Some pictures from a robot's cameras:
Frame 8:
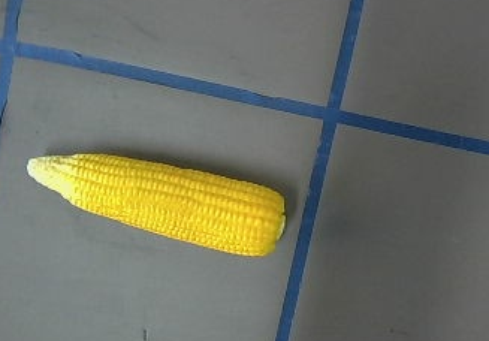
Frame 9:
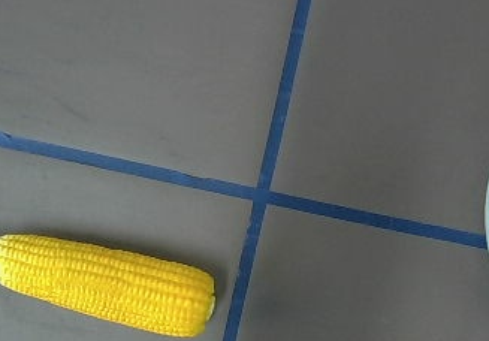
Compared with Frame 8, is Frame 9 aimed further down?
no
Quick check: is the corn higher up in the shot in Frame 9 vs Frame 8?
no
